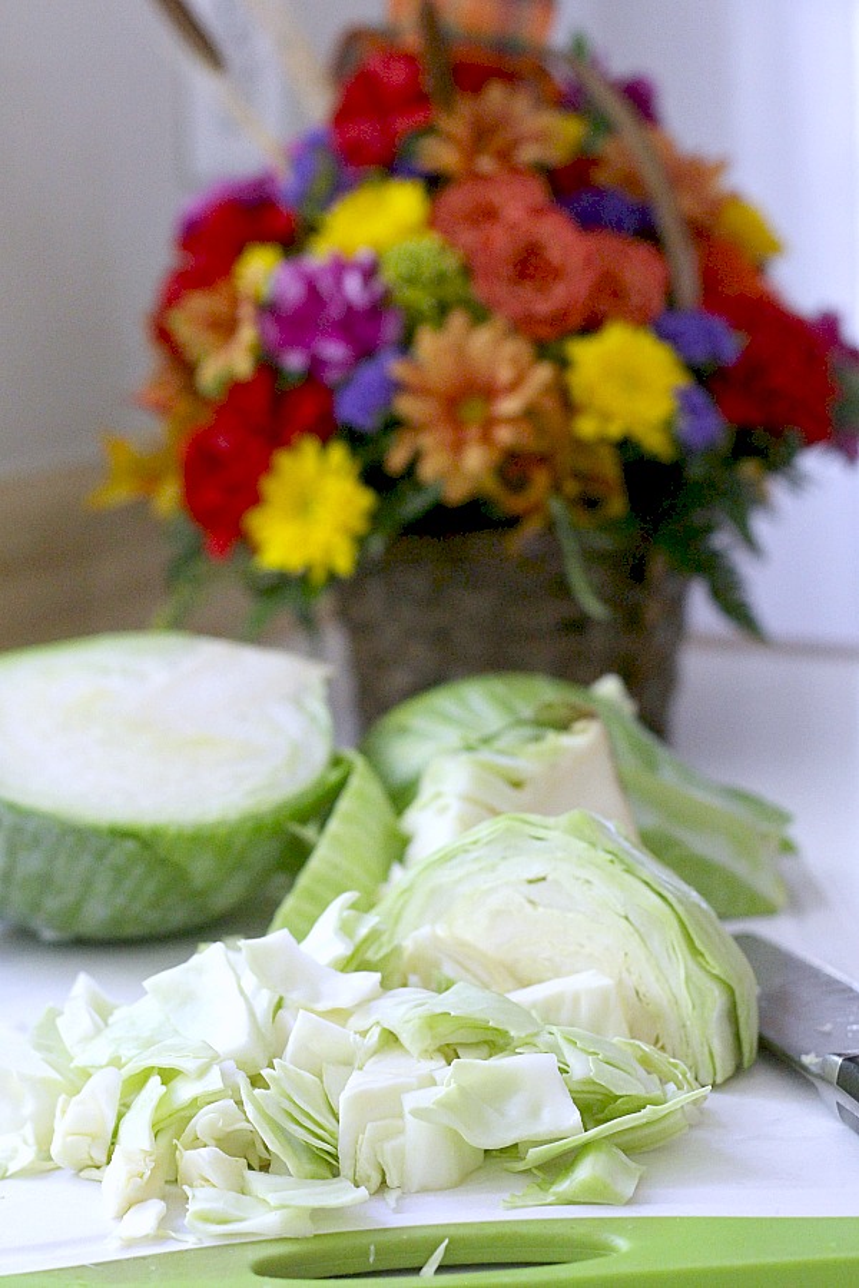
(1) How far back from the lens is the halved cabbage head at (570, 930)?
Solution: In this image, the depth of the halved cabbage head at (570, 930) is roughly 783 millimeters.
(2) The red carnation at (246, 450) is how far from the camera?
Solution: By my estimate, the red carnation at (246, 450) is 1081 millimeters from the camera.
(3) Could you estimate how far the orange chrysanthemum at (478, 414) is from the camera?
Solution: The depth of the orange chrysanthemum at (478, 414) is 1046 millimeters.
(4) Depth reading at the yellow flower at (311, 511)?
Solution: The yellow flower at (311, 511) is at a depth of 1078 millimeters.
(5) Estimate the distance between the camera and the spot at pixel (382, 72).
Solution: The camera sees the spot at pixel (382, 72) at a depth of 1133 millimeters.
